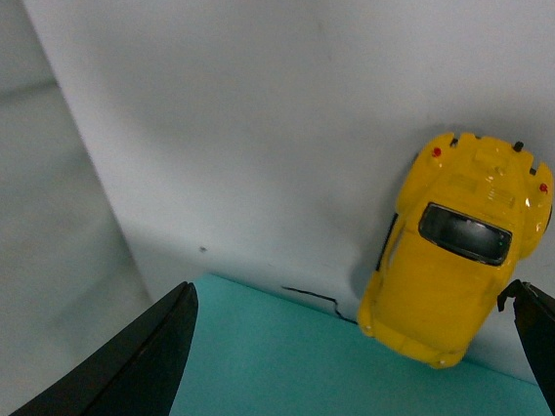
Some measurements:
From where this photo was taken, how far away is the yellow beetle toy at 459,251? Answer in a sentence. It's roughly 111 mm from the lens.
